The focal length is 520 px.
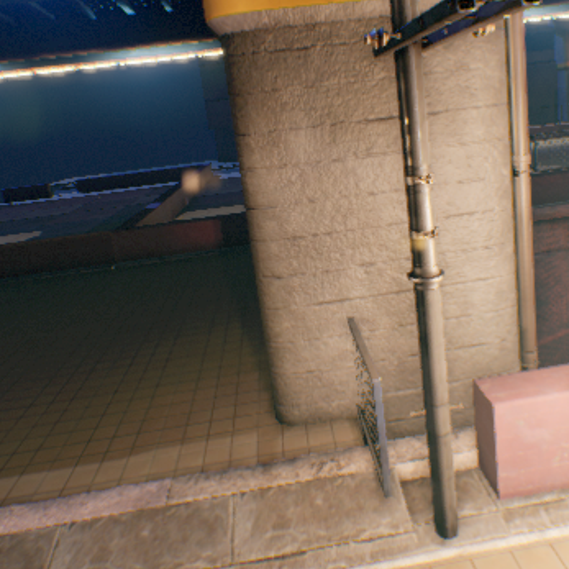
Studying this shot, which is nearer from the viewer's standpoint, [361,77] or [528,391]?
[528,391]

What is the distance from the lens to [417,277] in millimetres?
4042

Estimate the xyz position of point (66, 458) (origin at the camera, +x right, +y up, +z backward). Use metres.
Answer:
(-2.48, -1.94, -6.58)

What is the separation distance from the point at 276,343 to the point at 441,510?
2.42 m

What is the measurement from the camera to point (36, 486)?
6174 mm

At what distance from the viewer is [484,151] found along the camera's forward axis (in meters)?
5.50

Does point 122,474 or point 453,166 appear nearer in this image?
point 453,166

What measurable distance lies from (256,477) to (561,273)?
44.6ft

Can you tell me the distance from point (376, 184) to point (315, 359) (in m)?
2.13

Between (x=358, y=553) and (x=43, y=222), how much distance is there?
79.7 ft

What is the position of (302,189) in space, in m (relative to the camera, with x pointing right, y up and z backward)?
(0.21, 1.05, -5.57)

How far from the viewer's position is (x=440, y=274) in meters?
4.04

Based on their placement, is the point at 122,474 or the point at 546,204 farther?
the point at 546,204

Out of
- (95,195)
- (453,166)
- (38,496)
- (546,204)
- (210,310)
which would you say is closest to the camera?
(453,166)

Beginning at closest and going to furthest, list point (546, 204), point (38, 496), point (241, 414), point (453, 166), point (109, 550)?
point (109, 550)
point (453, 166)
point (38, 496)
point (241, 414)
point (546, 204)

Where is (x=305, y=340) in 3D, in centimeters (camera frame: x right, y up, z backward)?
(27, -60, -611)

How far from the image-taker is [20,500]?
598cm

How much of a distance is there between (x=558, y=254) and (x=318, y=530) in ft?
44.5

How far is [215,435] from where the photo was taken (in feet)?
21.4

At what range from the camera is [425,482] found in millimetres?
5394

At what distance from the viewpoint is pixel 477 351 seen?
246 inches

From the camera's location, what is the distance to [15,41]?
23633 mm

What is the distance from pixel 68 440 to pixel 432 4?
21.6 ft
